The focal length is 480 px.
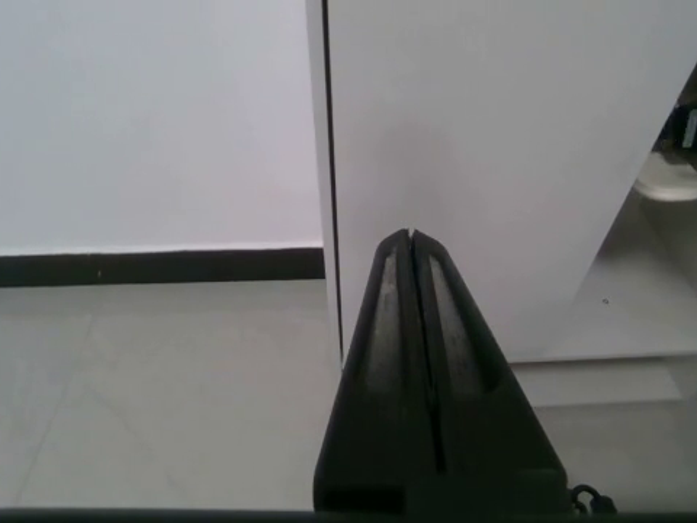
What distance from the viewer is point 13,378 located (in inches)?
25.68

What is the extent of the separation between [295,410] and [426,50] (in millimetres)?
480

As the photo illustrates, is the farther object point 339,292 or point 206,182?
point 206,182

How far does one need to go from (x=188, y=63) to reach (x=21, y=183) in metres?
0.293

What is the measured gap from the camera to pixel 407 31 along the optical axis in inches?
10.13

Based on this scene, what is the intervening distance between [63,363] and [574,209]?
2.203ft

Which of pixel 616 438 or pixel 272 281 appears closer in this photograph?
pixel 616 438

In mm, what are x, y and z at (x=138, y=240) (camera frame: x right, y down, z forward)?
(-301, -30, 690)

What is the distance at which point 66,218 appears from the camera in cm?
66.4

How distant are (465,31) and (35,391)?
684 mm

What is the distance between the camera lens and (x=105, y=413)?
61.8 centimetres

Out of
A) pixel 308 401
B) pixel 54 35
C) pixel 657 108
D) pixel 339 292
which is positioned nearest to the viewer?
pixel 657 108

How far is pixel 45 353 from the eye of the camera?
0.673m

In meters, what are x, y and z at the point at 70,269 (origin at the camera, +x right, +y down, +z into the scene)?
(-0.411, 0.012, 0.713)

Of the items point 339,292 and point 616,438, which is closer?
point 339,292

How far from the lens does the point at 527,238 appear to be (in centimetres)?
37.3

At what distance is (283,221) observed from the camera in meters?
0.674

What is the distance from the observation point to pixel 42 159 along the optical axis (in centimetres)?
60.2

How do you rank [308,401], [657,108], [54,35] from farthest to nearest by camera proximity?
[308,401]
[54,35]
[657,108]

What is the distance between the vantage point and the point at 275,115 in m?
0.564

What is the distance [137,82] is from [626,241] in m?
0.635

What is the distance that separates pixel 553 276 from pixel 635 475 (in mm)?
340

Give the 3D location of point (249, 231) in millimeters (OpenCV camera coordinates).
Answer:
(-142, -43, 685)
